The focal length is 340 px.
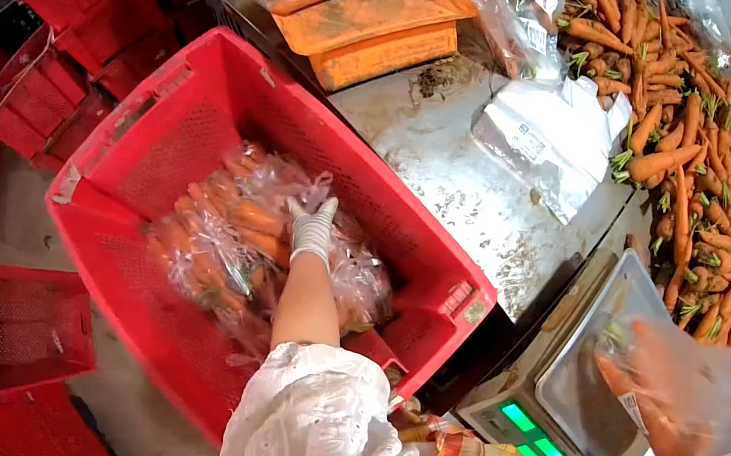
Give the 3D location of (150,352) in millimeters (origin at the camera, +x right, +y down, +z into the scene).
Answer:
(-300, 163, 382)

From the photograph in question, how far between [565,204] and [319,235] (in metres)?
0.392

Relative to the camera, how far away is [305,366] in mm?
252

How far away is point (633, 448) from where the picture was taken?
315 millimetres

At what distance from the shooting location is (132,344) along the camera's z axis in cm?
36.2

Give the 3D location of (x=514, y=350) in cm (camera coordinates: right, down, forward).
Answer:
(21.9, 17.7, 44.5)

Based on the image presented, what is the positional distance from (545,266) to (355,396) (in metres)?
0.376

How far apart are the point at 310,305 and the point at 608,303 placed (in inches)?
14.78

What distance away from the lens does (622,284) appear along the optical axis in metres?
0.358

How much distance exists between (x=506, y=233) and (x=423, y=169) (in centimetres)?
15.2

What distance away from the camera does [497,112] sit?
1.534ft

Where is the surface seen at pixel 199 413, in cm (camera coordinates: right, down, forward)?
(-22.3, 23.9, 36.5)

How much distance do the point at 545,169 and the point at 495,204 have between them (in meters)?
0.102

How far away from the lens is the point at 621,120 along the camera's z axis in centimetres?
49.4

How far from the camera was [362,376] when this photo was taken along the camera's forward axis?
294 millimetres

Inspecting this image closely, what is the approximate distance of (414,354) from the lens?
0.463m

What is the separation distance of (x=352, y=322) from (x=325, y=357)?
1.218ft

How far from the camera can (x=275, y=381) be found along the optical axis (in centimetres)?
24.2
